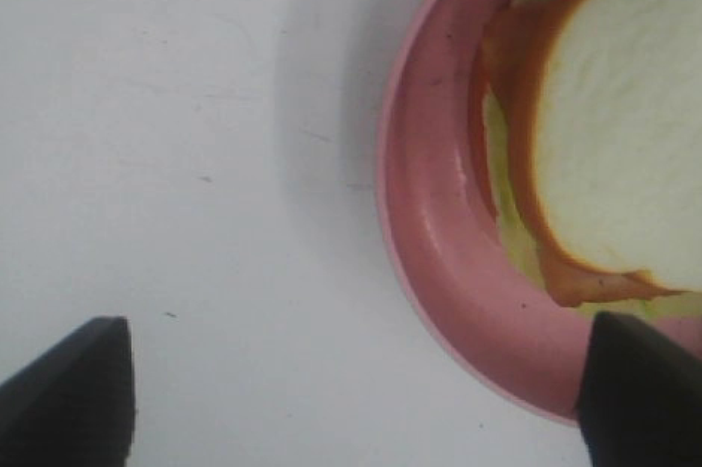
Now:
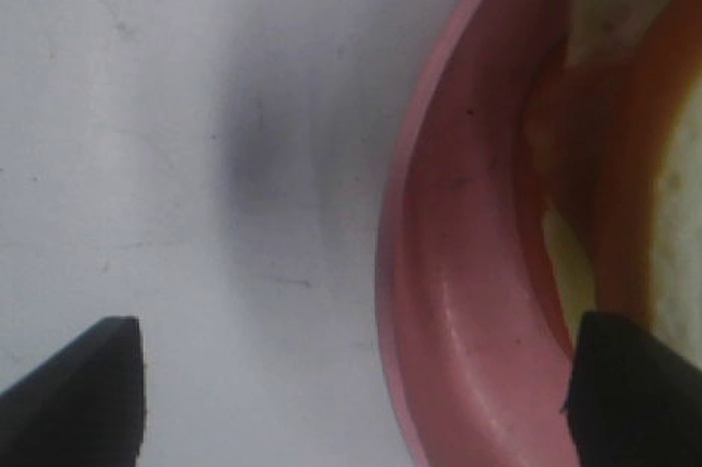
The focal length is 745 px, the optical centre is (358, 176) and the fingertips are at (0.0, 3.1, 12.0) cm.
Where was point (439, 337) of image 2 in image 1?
[410, 185]
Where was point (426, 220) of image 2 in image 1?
[411, 104]
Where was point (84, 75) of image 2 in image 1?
out of view
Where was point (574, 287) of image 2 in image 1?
[495, 143]
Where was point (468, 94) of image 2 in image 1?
[448, 24]
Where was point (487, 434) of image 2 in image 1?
[431, 252]
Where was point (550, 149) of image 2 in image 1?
[494, 55]
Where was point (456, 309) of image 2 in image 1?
[422, 166]
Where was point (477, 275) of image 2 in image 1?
[439, 144]
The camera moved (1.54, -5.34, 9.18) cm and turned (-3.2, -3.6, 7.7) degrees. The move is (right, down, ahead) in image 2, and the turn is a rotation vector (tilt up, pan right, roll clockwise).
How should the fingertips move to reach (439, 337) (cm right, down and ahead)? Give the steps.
Same point in image 1: (410, 185)
Lens distortion: small
Corrected for the turn = (410, 185) rotated by (3.2, 3.6, -7.7) degrees = (455, 133)
Disparity in y = 133 - 337 = -204 px
Pixels from centre = 133 - 176 = -43 px
Depth = (focal length * move down - pixels from centre * move ahead) / disparity = (745 * (-5.34) - (-43) * 9.18) / (-204) = (-3978.3 - (-394.74)) / (-204) = -3583.56 / (-204) = 17.6 cm
Right of the camera = (x - centre x) * depth / focal length = (439 - 358) * 17.6 / 745 = 1.9 cm
Down from the camera = (y - centre y) * depth / focal length = (337 - 176) * 17.6 / 745 = 3.8 cm
From the fingertips = (right, down, depth) - fingertips = (1.9, 3.8, 17.6) - (0.0, 3.1, 12.0) = (1.9, 0.7, 5.6) cm
Between the fingers? no
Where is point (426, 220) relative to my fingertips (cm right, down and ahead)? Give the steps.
Same point in image 1: (411, 104)
Lens distortion: small
Corrected for the turn = (411, 104) rotated by (3.2, 3.6, -7.7) degrees = (446, 52)
Disparity in y = 52 - 220 = -168 px
Pixels from centre = 52 - 176 = -124 px
Depth = (focal length * move down - pixels from centre * move ahead) / disparity = (745 * (-5.34) - (-124) * 9.18) / (-168) = (-3978.3 - (-1138.32)) / (-168) = -2839.98 / (-168) = 16.9 cm
Right of the camera = (x - centre x) * depth / focal length = (426 - 358) * 16.9 / 745 = 1.5 cm
Down from the camera = (y - centre y) * depth / focal length = (220 - 176) * 16.9 / 745 = 1.0 cm
From the fingertips = (right, down, depth) - fingertips = (1.5, 1.0, 16.9) - (0.0, 3.1, 12.0) = (1.5, -2.1, 4.9) cm
Between the fingers? no
